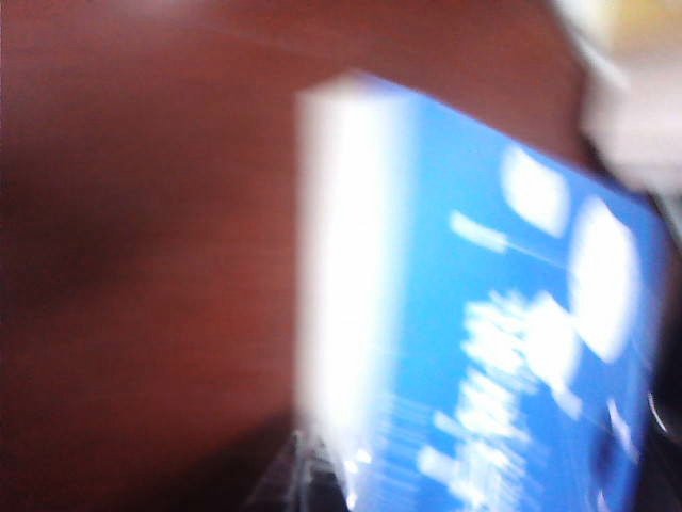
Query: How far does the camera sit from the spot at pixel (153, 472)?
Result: 9.1 centimetres, roughly.
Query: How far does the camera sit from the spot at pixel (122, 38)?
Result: 8.3 centimetres, roughly.
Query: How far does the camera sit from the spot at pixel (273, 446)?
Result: 11.0 centimetres, roughly.
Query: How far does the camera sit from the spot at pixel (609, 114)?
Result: 20.2 centimetres, roughly.
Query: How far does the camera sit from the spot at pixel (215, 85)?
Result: 9.6 centimetres, roughly.
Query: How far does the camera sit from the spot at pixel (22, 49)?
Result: 7.3 centimetres, roughly.
